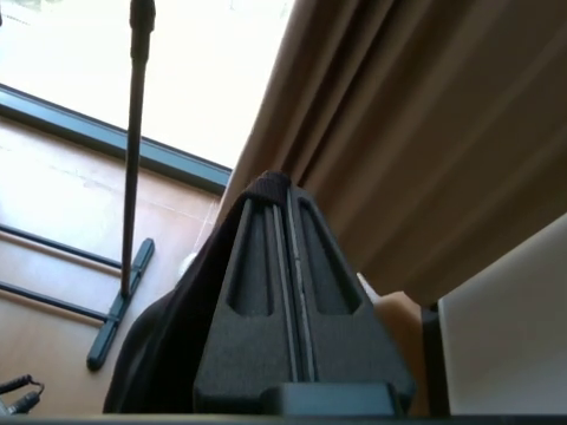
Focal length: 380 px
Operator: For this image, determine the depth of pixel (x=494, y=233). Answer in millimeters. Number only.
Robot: 1092
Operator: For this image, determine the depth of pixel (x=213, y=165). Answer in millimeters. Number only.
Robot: 1390
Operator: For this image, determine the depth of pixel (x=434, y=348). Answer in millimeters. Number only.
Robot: 1213
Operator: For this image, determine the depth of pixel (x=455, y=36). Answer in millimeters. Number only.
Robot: 751
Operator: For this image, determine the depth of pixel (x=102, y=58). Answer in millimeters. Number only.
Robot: 1214
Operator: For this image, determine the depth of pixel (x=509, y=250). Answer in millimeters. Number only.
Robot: 1051
